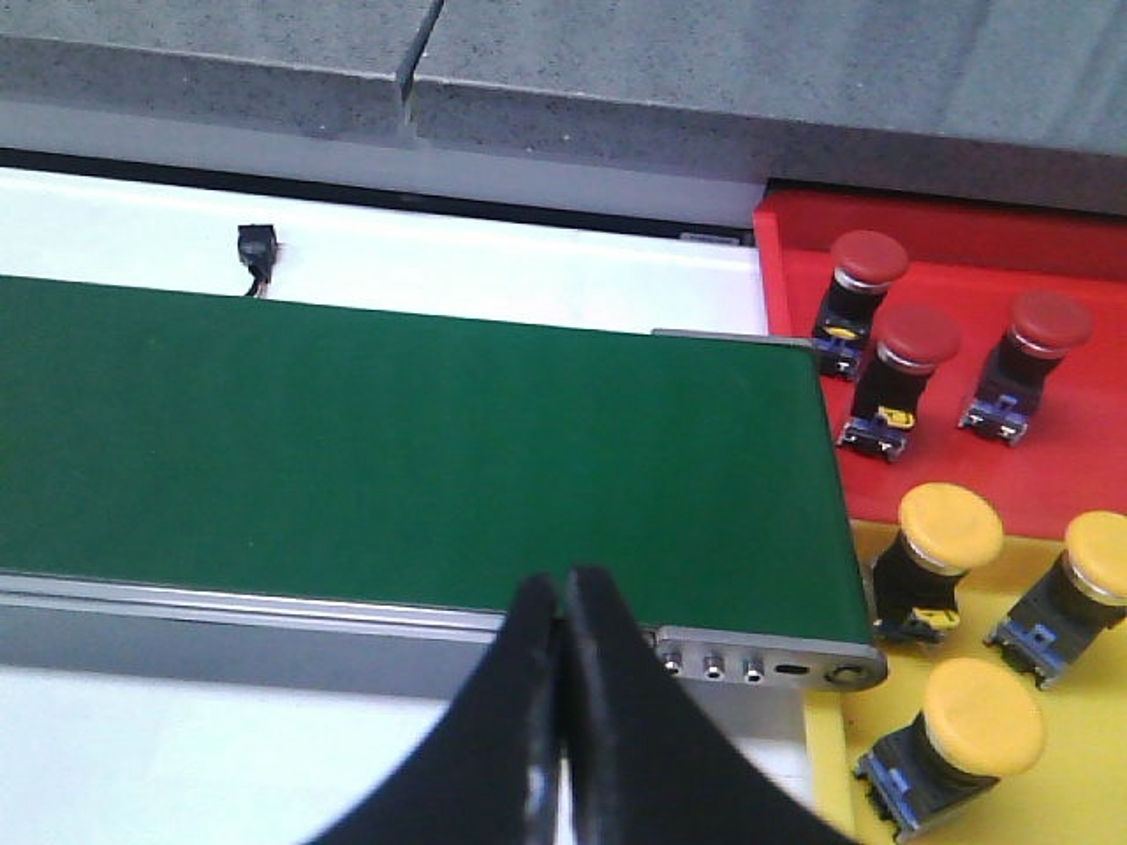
Query: What's the minimum gripper opening that fits around the red button at (870, 256)?
Options: 7.2 centimetres | 3.6 centimetres
Result: 3.6 centimetres
Query: how wide would u say the yellow button at (983, 720) is
Options: 1.1 centimetres | 2.4 centimetres | 3.5 centimetres | 1.6 centimetres
Result: 3.5 centimetres
